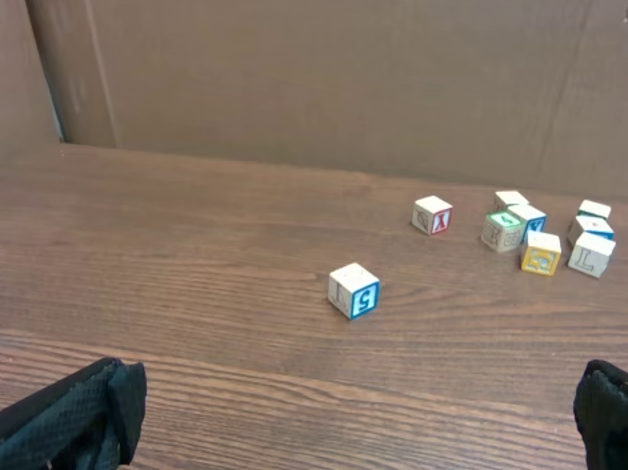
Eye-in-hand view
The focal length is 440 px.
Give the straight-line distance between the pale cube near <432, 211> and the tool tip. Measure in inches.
15.2 inches
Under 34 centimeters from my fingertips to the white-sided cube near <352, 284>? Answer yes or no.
yes
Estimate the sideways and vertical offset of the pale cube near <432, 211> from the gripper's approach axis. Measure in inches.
right by 3.7 inches; down by 4.5 inches
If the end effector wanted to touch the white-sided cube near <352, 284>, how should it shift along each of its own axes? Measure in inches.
right by 0.3 inches; down by 4.7 inches; forward by 8.8 inches
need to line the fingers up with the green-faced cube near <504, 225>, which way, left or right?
right
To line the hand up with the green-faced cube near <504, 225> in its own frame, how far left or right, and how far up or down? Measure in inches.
right by 6.4 inches; down by 4.6 inches
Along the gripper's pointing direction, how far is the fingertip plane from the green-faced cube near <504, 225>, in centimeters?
33.0 centimeters
